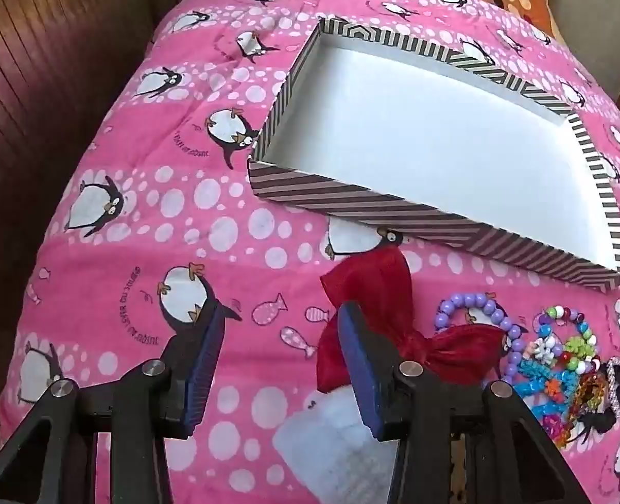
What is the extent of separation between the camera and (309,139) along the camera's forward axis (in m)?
0.232

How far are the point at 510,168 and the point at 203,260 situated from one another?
0.269 meters

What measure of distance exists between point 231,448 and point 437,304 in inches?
5.72

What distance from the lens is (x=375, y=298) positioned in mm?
160

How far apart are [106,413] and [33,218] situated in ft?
1.210

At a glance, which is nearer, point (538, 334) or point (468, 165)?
point (538, 334)

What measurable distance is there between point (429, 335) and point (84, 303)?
0.710 ft

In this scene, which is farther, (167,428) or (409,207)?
(409,207)

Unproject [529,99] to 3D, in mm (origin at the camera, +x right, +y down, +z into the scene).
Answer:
(268, -173, 280)

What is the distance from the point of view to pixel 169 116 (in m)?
0.230

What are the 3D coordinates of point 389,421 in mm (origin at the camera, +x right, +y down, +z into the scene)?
(20, 40, 67)

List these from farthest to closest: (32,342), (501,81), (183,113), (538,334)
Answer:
1. (501,81)
2. (183,113)
3. (538,334)
4. (32,342)

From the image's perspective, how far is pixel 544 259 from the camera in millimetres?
179

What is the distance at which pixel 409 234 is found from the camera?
8.08 inches

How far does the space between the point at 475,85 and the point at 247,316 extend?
0.337m

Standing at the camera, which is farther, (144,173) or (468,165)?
(468,165)

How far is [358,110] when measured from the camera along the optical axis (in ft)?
0.832

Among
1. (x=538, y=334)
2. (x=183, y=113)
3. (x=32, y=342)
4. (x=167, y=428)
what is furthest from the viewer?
(x=183, y=113)

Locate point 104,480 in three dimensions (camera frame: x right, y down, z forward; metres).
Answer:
(-0.113, 0.136, 0.118)

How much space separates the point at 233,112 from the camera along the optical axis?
0.790 feet

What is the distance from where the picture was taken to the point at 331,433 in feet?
0.390

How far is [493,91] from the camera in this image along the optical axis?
289 mm

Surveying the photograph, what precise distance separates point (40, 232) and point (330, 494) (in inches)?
16.36
